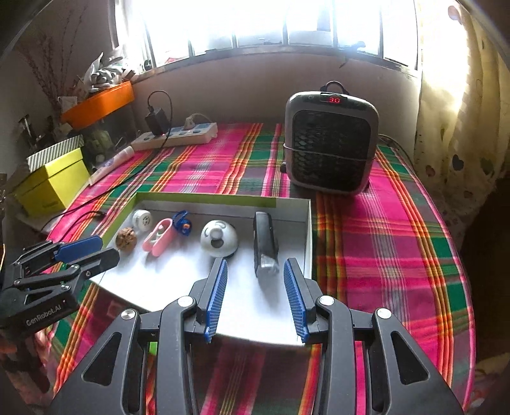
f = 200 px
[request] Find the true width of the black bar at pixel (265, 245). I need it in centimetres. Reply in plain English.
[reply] The true width of the black bar at pixel (265, 245) is 2.1 cm.
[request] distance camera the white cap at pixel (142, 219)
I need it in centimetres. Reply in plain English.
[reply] The white cap at pixel (142, 219) sits 22.8 cm from the camera.
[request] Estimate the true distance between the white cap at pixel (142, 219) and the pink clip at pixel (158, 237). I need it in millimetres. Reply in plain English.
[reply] The estimated distance from the pink clip at pixel (158, 237) to the white cap at pixel (142, 219) is 39 mm.
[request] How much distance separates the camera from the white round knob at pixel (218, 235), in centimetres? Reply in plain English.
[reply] The distance from the camera to the white round knob at pixel (218, 235) is 19.8 cm.
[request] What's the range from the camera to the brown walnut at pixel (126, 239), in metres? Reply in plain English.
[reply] The brown walnut at pixel (126, 239) sits 0.203 m from the camera.
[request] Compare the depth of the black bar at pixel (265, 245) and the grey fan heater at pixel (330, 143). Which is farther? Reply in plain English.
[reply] Out of the black bar at pixel (265, 245) and the grey fan heater at pixel (330, 143), the one further from the camera is the grey fan heater.
